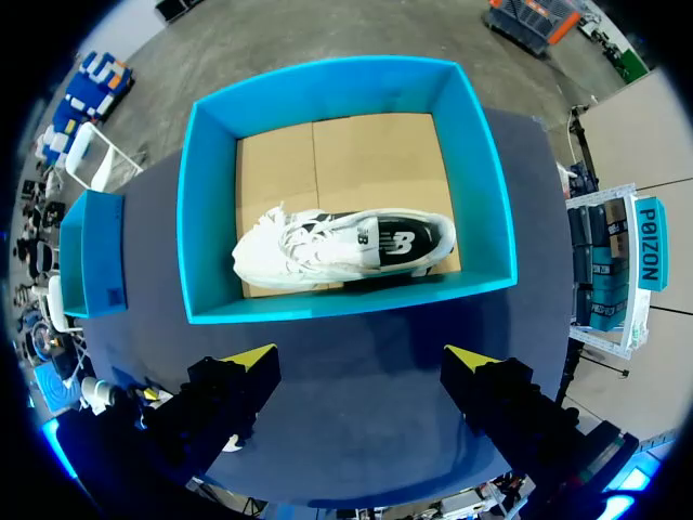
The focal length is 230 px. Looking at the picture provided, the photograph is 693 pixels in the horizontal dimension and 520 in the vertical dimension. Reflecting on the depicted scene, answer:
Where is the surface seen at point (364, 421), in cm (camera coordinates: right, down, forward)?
(0.5, 28.7, 35.1)

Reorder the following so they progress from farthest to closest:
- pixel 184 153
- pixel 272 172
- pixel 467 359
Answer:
pixel 272 172, pixel 184 153, pixel 467 359

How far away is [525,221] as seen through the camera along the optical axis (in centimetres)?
34.5

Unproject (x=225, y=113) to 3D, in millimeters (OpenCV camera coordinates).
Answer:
(-205, -231, 240)

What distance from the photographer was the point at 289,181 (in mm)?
333

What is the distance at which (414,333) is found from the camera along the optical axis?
13.63 inches

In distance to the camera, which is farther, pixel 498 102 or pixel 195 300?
pixel 498 102

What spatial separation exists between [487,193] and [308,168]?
265 mm

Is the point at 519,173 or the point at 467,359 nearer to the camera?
the point at 467,359

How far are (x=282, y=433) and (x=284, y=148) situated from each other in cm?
53.8

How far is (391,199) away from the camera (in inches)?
13.28

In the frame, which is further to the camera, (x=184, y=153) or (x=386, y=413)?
(x=386, y=413)

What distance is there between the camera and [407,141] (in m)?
0.333

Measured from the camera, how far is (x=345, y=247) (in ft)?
0.781

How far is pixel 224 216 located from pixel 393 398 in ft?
1.345

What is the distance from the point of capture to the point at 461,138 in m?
0.259

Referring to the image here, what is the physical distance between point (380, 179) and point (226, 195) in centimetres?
24.7

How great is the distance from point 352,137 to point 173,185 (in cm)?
37.8

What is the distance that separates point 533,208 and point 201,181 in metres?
0.563

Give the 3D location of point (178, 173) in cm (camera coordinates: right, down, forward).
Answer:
(-38.2, -19.3, 33.0)

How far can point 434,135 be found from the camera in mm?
333

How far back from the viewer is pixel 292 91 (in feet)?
0.787

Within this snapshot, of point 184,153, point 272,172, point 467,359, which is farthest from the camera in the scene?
point 272,172
